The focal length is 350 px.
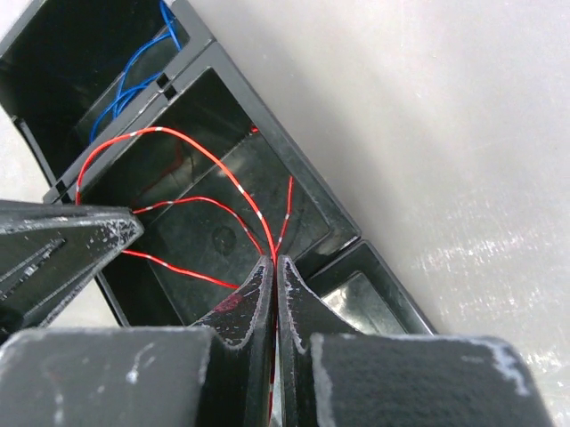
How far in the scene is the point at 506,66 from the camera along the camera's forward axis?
0.197m

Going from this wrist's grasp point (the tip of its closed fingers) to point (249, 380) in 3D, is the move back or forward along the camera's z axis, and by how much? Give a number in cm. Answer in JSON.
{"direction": "back", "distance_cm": 9.9}

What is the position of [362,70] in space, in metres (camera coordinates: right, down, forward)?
(0.050, -0.095, 0.225)

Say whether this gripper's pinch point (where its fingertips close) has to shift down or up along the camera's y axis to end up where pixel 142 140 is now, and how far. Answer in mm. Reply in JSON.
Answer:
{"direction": "up", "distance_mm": 61}

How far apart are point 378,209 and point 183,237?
143 mm

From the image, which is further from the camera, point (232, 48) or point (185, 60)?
point (232, 48)

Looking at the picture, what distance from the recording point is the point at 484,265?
19.6cm

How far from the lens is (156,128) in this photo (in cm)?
18.5

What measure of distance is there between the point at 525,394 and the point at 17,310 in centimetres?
19.3

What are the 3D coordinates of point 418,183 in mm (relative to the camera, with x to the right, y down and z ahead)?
(81, -20, 210)

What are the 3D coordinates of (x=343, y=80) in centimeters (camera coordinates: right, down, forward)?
(3.9, -9.0, 22.9)

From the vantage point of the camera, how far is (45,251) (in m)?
0.156

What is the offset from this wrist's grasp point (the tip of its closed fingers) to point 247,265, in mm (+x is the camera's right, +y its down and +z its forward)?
(-22, 14, 94)

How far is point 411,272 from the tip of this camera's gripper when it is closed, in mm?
101

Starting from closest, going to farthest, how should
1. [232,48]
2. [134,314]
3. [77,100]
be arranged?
[134,314]
[232,48]
[77,100]

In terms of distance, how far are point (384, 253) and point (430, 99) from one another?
0.098 metres

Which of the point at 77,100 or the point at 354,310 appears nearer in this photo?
the point at 354,310

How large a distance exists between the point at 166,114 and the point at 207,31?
4.6 centimetres

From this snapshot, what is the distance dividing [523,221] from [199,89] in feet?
0.618

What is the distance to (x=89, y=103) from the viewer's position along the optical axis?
29.6cm

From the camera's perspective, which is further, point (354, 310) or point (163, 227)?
point (163, 227)

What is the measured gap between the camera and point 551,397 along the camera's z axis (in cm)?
18.2

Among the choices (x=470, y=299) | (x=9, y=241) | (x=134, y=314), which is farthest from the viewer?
(x=134, y=314)

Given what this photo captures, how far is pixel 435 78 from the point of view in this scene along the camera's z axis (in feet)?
0.688

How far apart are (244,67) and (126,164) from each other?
11.6 cm

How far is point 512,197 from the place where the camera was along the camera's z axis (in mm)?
193

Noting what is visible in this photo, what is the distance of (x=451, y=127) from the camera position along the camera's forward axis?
205 millimetres
